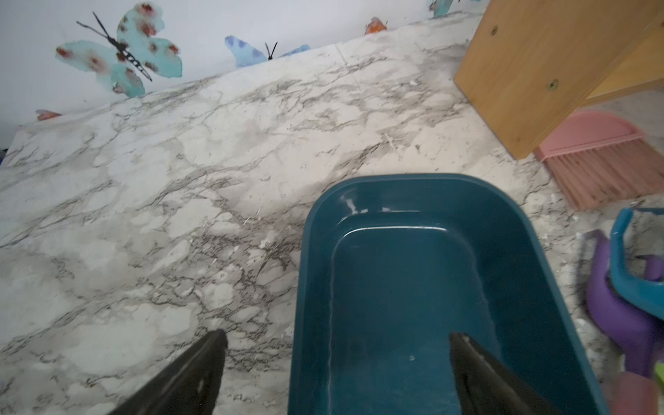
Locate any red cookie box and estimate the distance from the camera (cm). I'd need a view that shows the red cookie box, and this one doesn't.
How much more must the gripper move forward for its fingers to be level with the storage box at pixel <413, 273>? approx. 10.5 centimeters
